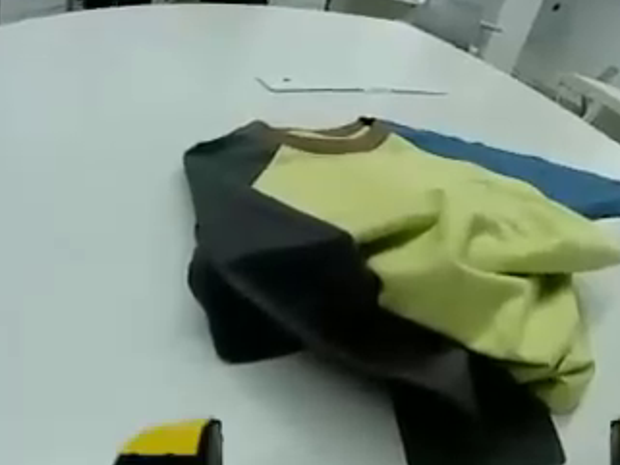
Say which is nearer to the lens: pixel (588, 35) or pixel (319, 400).
pixel (319, 400)
Looking at this photo, what's the depth of pixel (478, 462)? Give it in centimeters. Roughly is fine.
15
distance from camera to pixel (462, 230)? Give it in centimeters. Roughly is fine.
18
Which is at a greater distance from the camera, pixel (466, 31) or pixel (427, 193)?
pixel (466, 31)
What's the camera's distance to pixel (479, 265)? Give it in centimeters. Roughly is fine.
18
Compute the norm of the vector from pixel (319, 400) to pixel (427, 193). Give it in centimeters. Roughly is fine.
11
Roughly how far is pixel (462, 230) from pixel (478, 462) in the actual scene? Give it in centimeters. Roughly is fine.
11
